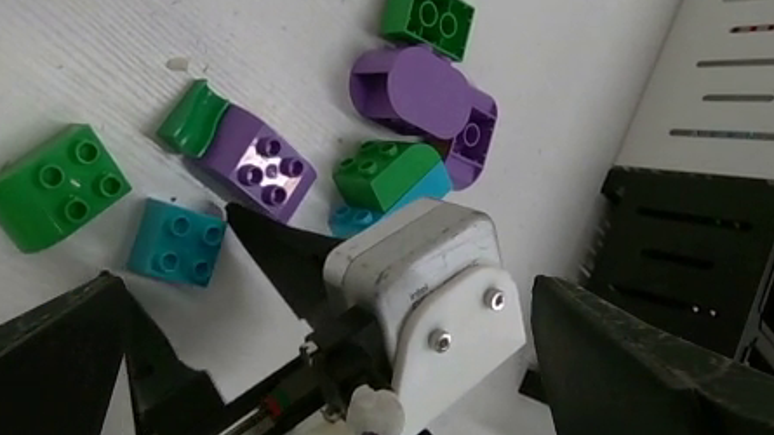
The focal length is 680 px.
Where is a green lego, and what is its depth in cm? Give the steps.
Pixel: (46, 194)
Edge pixels: (1, 224), (108, 153)
Size in the image = sqrt((108 - 1)^2 + (224 - 153)^2) = 128 px
Physical size: about 4.8 cm
Depth = focal length * physical size / size in the image = 680 * 4.8 / 128 = 25.5 cm
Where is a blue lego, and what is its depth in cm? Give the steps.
Pixel: (178, 242)
Edge pixels: (138, 234), (216, 257)
Size in the image = sqrt((216 - 138)^2 + (257 - 234)^2) = 81 px
Physical size: about 3.5 cm
Depth = focal length * physical size / size in the image = 680 * 3.5 / 81 = 29.4 cm
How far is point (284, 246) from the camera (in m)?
0.28
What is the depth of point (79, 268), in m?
0.28
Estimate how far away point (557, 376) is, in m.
0.13
